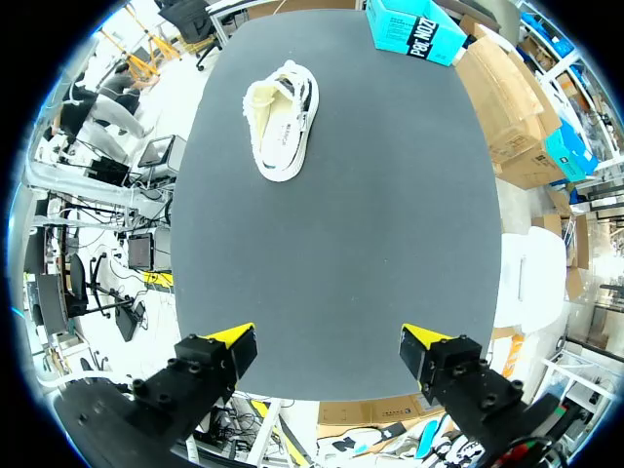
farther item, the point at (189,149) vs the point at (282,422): The point at (282,422)
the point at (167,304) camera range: 1134 mm
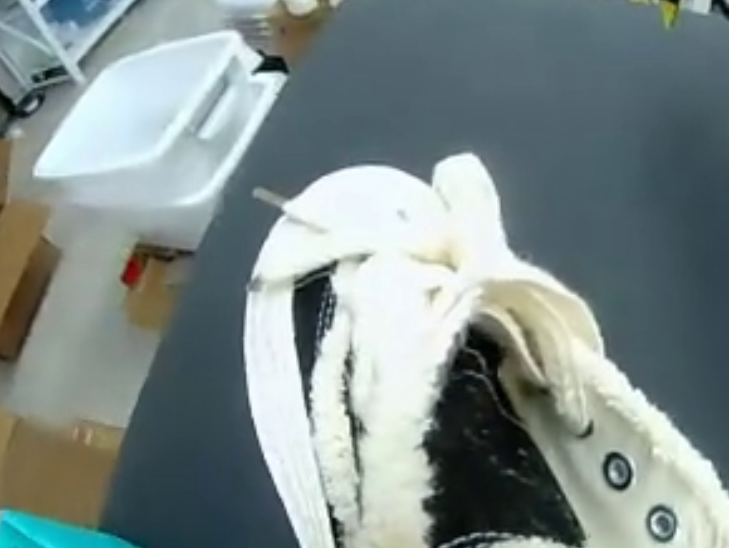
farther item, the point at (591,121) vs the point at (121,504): The point at (591,121)
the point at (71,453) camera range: 693 mm
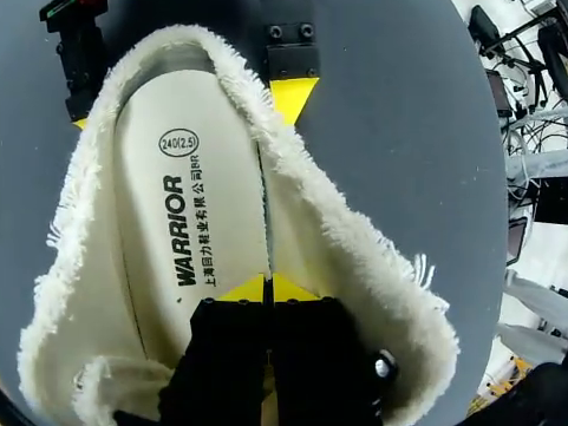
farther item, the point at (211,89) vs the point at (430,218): The point at (430,218)
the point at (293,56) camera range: 82 mm
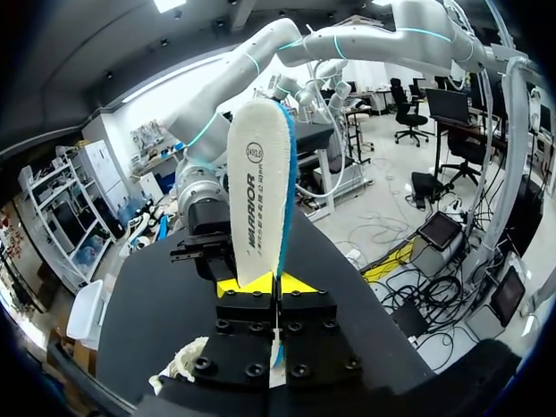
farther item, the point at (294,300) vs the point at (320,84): The point at (320,84)
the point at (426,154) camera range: 2059 mm
